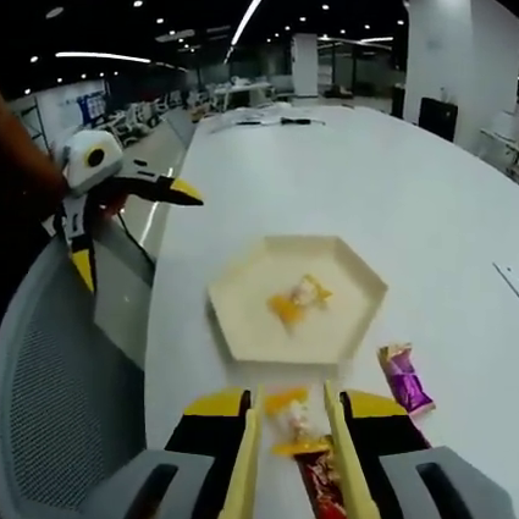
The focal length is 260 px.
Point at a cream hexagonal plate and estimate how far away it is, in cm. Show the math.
Location: (357, 280)
Edge pixels: (209, 285), (375, 314)
Apparent size = √((375 − 209)² + (314 − 285)²) = 169 px
Actual size ≈ 20.9 cm
Depth = focal length × actual size / apparent size = 260 × 20.9 / 169 = 32.2 cm
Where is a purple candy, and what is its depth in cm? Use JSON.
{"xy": [406, 377], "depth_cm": 23.6}
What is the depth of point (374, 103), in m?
4.250
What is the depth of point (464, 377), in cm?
24.2
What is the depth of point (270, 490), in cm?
17.6
